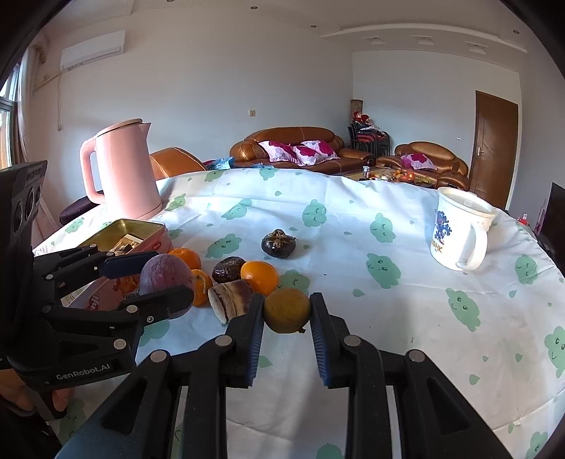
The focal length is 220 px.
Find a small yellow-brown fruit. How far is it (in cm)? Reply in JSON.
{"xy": [287, 310], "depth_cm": 10.1}
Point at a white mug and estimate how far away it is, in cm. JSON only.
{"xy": [459, 230], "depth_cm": 21.2}
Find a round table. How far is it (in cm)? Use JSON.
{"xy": [405, 317], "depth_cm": 18.3}
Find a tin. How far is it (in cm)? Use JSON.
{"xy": [123, 234], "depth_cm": 32.8}
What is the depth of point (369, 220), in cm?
35.4
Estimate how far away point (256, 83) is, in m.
2.44
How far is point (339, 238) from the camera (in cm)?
31.8
